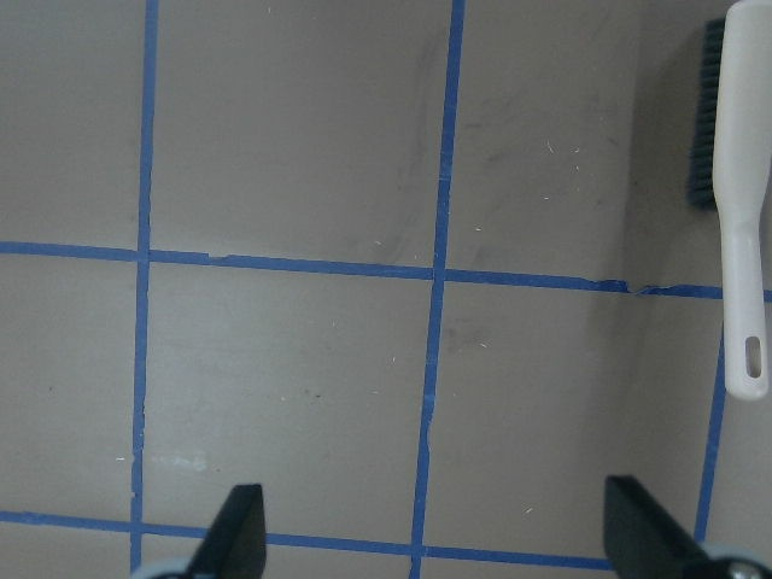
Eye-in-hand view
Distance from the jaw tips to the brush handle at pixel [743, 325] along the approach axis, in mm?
About 218 millimetres along the axis.
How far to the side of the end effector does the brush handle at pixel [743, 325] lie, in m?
Something like 0.224 metres right.
